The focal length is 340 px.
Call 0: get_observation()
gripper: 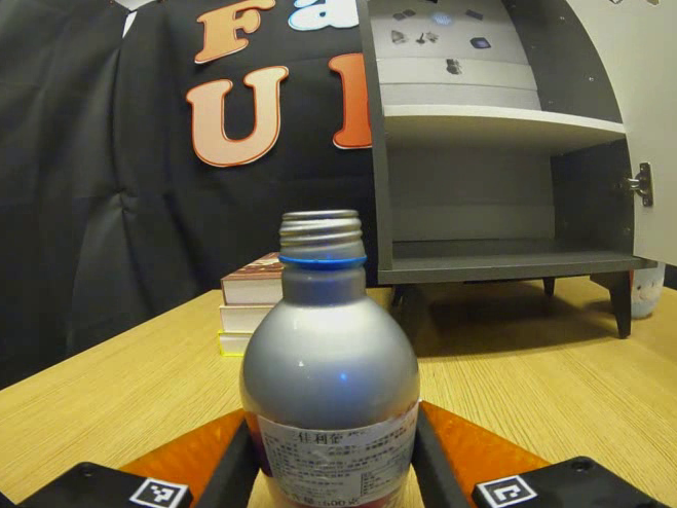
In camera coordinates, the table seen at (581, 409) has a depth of 215 millimeters.
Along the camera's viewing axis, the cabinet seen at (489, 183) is 566 millimeters out.
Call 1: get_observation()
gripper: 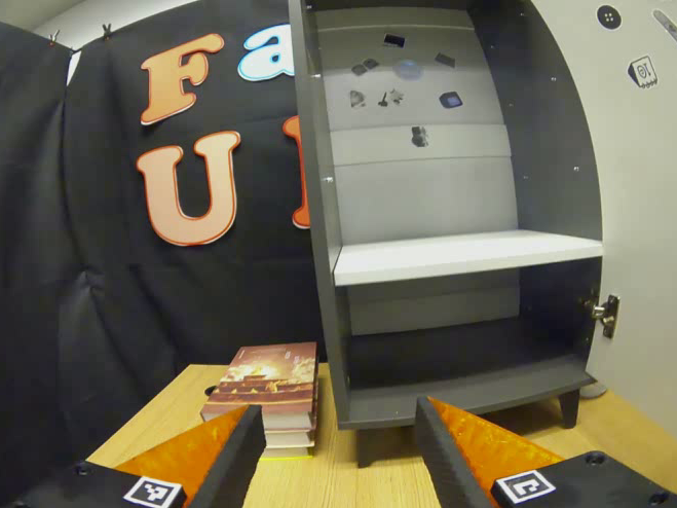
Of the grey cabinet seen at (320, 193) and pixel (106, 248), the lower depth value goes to the grey cabinet seen at (320, 193).
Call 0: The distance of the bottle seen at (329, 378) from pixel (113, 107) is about 1122 millimeters.
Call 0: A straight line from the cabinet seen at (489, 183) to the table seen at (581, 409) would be 478 millimeters long.
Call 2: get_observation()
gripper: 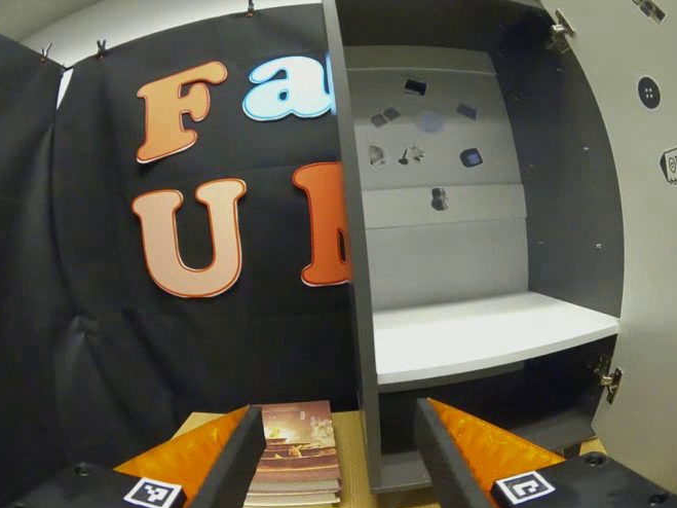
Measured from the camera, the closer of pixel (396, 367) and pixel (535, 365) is pixel (396, 367).
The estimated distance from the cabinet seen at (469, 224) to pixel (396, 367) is 385 millimeters.
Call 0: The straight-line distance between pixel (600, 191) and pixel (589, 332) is 250 millimeters.
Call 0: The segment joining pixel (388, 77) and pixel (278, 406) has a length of 700 millimeters.
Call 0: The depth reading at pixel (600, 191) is 390 millimeters.
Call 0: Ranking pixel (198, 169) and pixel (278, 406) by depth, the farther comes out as pixel (198, 169).
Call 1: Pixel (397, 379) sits 433 millimeters from the camera.
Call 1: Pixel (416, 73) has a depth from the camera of 567 millimeters.
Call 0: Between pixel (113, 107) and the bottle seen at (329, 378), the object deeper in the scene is pixel (113, 107).
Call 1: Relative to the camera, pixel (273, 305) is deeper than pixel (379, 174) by 197 millimeters.
